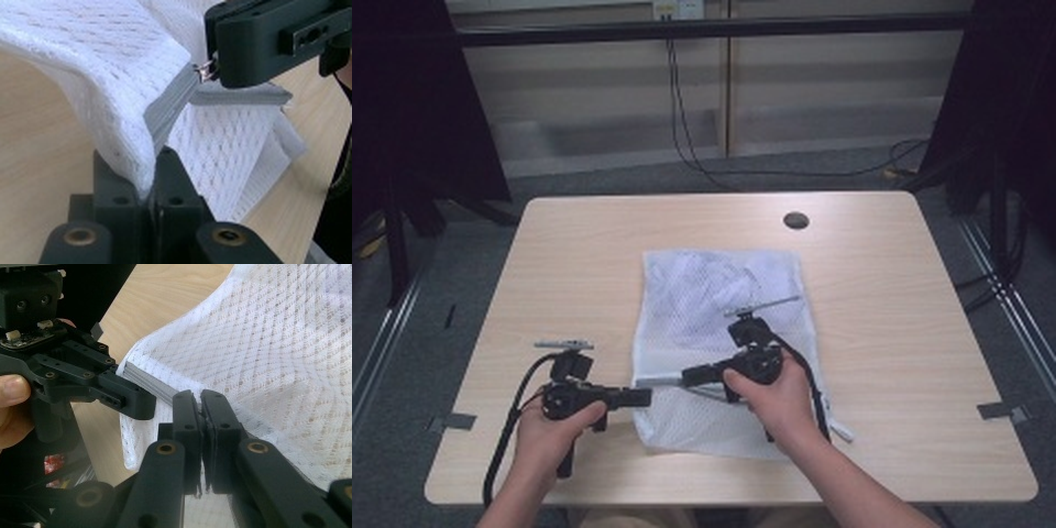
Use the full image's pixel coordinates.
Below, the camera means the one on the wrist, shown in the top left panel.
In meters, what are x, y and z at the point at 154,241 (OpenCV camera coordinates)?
(-0.004, 0.022, 0.079)

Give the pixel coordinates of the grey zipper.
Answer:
(173, 109)

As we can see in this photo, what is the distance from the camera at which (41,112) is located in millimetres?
156

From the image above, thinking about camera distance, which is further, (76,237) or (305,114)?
(305,114)

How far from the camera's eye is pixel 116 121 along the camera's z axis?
0.304ft

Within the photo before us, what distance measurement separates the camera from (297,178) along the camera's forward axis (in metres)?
0.334

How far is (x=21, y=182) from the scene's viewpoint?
0.445 feet

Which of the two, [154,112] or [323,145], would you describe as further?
[323,145]

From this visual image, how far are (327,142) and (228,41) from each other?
334 millimetres

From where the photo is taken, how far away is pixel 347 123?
51.8cm

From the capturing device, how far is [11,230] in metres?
0.125

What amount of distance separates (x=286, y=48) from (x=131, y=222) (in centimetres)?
8.0

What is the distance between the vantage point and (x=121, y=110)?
94mm

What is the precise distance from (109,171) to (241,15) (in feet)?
0.215

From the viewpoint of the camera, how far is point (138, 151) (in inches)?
3.61

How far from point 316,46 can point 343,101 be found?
445 millimetres

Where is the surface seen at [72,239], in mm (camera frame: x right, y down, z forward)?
(-19, 19, 69)
